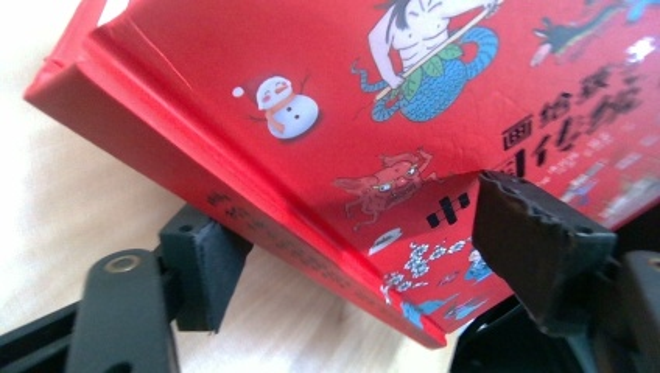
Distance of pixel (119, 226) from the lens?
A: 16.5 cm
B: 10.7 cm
A
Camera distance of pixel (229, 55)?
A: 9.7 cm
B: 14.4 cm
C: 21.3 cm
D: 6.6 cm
D
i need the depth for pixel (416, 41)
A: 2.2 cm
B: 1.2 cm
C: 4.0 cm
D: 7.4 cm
D
